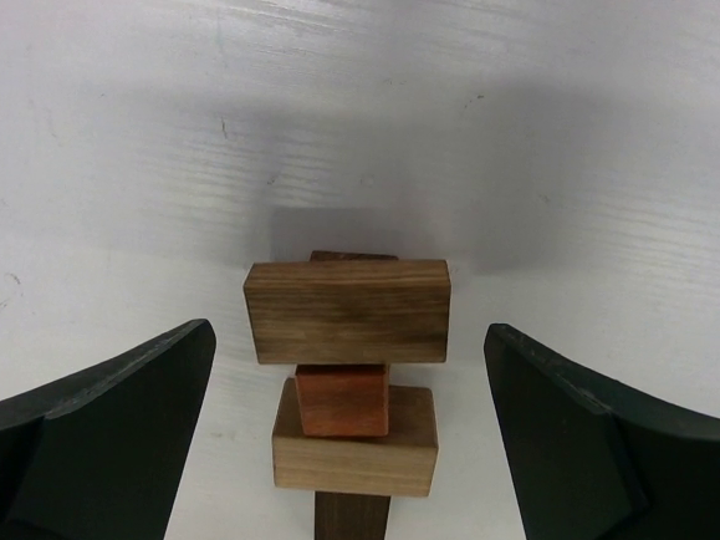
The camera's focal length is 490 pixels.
the top block located at (347, 310) range from camera ... 14.0 cm.
the surface at (153, 11) depth value ... 12.9 cm.
Euclidean the top block located at (347, 310)–the surface at (105, 172) ... 8.8 cm.
closer: the surface at (618, 427) or the surface at (105, 172) ... The surface at (618, 427).
the surface at (200, 502) range from camera ... 24.0 cm.
the surface at (142, 116) camera range ... 14.4 cm.
dist the surface at (142, 116) to the surface at (200, 502) ... 18.8 cm.
the surface at (337, 187) z-depth ... 15.2 cm.
